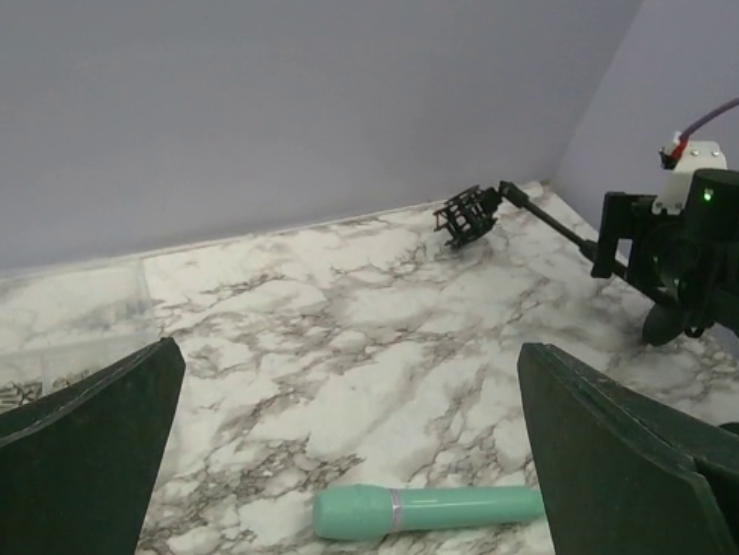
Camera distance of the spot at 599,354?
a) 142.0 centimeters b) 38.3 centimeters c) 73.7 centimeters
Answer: c) 73.7 centimeters
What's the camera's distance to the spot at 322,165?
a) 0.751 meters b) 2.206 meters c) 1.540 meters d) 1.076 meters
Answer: a) 0.751 meters
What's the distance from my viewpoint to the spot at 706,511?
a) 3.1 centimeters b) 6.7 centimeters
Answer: b) 6.7 centimeters
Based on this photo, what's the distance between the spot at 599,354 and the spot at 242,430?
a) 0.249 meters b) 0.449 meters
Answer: b) 0.449 meters
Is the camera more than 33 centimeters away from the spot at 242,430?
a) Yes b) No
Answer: a) Yes
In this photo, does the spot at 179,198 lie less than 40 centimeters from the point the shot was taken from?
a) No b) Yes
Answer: a) No
